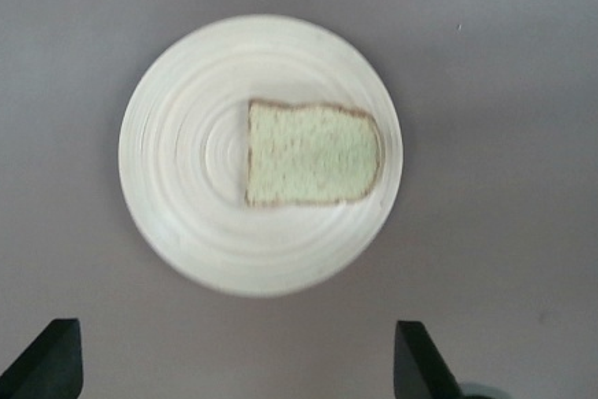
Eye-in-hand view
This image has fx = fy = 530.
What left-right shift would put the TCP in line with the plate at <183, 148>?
left: 0.088 m
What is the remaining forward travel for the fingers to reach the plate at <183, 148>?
0.428 m
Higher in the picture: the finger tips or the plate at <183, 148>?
the plate at <183, 148>
